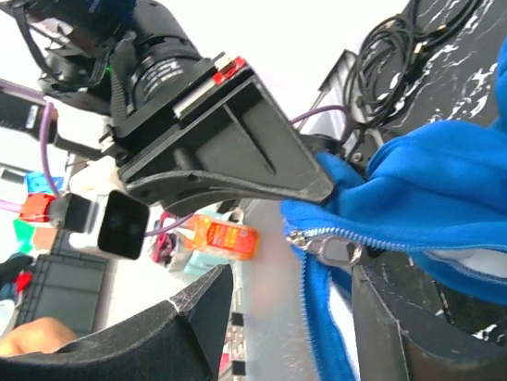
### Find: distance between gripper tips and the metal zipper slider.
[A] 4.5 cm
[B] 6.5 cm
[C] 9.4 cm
B

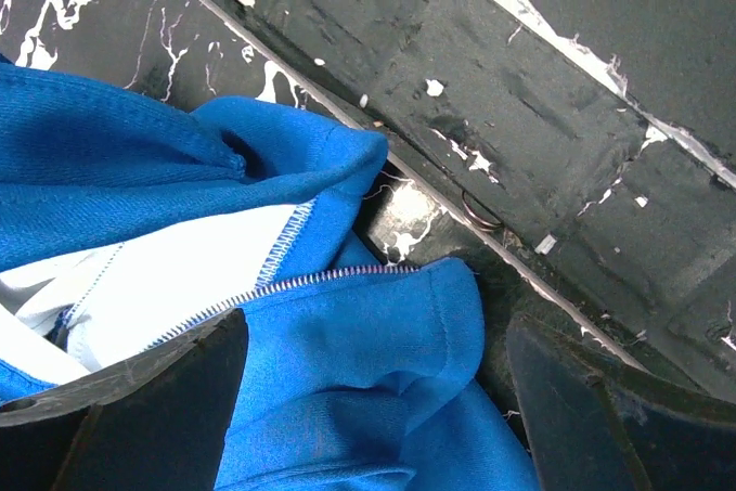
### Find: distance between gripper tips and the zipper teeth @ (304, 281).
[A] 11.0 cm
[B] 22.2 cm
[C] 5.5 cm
C

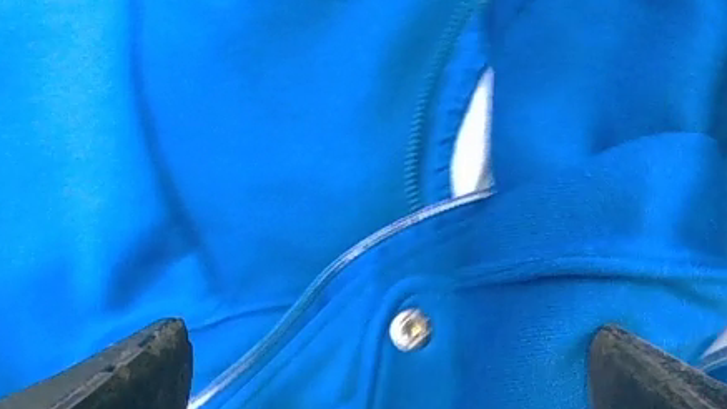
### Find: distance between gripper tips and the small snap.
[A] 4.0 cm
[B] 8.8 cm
B

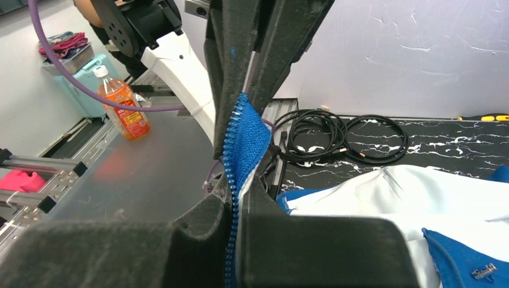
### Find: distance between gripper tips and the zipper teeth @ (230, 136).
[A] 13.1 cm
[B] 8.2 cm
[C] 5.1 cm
C

